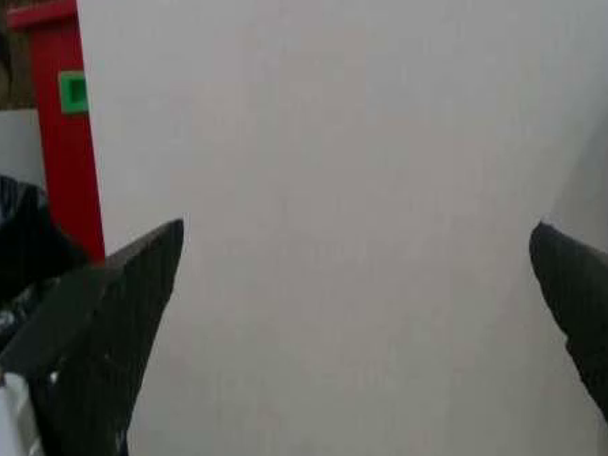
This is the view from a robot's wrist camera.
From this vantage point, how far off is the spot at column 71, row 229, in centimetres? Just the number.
60.6
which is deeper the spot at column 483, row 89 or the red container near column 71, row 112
red container near column 71, row 112
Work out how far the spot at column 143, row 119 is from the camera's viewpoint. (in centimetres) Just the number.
44.0
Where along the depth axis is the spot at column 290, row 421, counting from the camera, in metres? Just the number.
0.455
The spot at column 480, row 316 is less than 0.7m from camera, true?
Yep
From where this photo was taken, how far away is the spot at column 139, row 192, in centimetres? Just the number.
45.2
